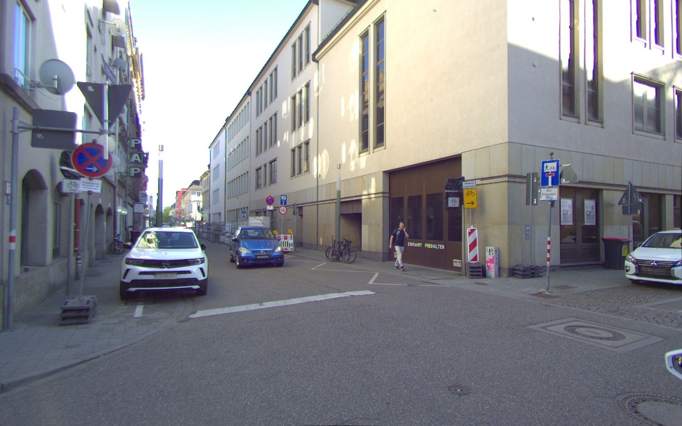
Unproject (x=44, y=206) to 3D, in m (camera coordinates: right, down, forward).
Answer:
(-6.49, -0.19, 7.58)

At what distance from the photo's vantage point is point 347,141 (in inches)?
761

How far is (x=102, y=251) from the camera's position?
16113mm

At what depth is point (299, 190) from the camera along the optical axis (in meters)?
25.7

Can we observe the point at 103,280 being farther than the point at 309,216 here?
No

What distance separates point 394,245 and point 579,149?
721 cm

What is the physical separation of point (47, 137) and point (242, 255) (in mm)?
8039

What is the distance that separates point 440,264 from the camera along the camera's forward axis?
1363cm

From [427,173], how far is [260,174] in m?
24.1

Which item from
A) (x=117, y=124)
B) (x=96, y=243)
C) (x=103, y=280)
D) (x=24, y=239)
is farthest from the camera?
(x=117, y=124)

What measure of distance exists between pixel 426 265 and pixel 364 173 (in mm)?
5923

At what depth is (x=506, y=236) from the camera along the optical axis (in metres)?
10.7

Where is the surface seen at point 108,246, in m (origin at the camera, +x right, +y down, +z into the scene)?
(-12.42, 1.56, 18.45)

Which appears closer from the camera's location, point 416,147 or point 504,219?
point 504,219

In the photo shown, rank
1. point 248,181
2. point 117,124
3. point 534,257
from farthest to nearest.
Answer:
point 248,181
point 117,124
point 534,257

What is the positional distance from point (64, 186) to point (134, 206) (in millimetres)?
30230

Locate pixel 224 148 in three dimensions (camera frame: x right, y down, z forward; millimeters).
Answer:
(-18133, -9744, 53286)

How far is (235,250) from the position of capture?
1318 cm

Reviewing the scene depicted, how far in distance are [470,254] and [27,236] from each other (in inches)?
450

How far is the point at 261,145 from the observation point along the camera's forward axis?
35064 millimetres

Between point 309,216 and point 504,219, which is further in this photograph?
point 309,216

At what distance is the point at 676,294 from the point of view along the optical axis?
7903 millimetres

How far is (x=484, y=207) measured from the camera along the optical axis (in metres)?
11.3
